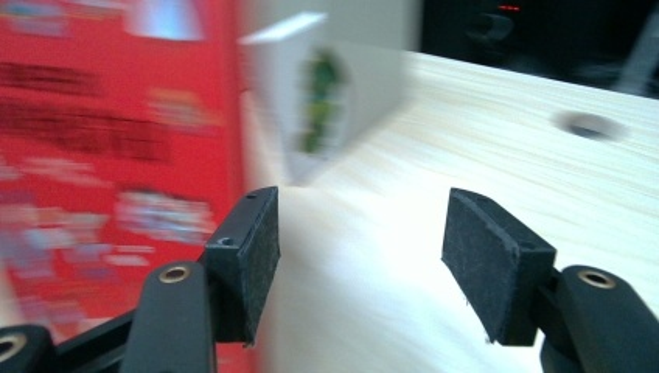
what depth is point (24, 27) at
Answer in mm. Approximately 115 mm.
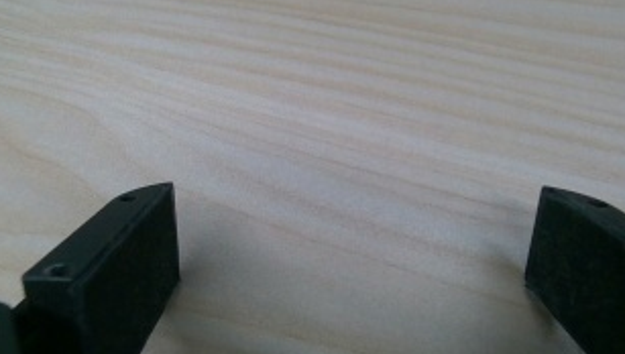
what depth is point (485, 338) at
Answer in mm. Approximately 95 mm.
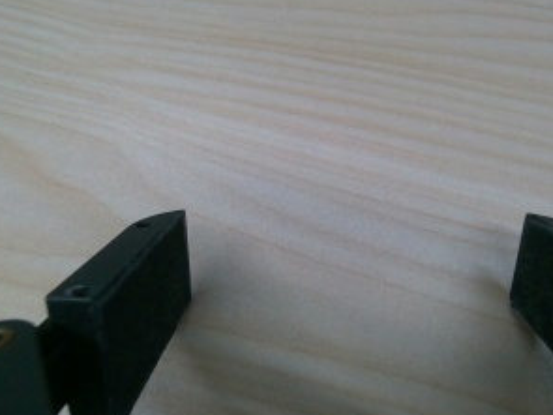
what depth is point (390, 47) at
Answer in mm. Approximately 141 mm.
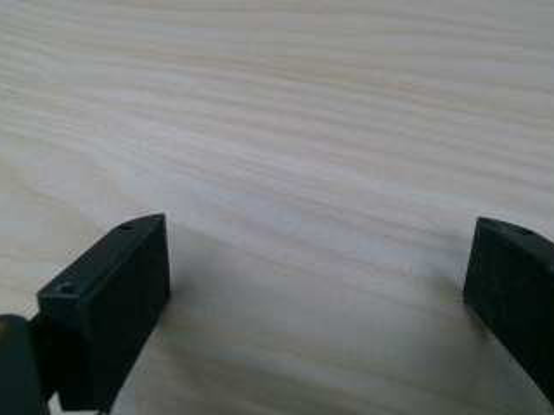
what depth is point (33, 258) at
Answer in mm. Approximately 106 mm.
